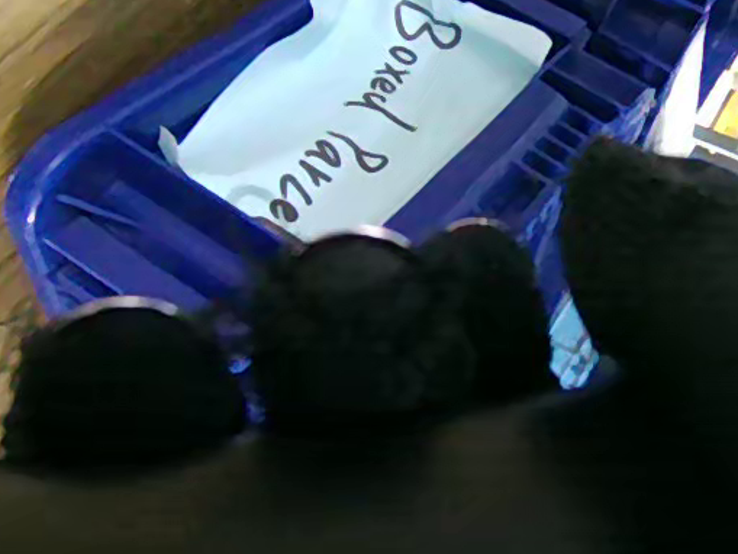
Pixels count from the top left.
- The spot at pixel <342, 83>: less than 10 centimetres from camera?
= No.
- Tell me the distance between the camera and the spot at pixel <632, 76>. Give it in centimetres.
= 30.7
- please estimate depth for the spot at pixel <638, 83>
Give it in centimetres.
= 30.4
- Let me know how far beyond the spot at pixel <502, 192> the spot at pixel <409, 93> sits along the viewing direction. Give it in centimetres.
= 4.2
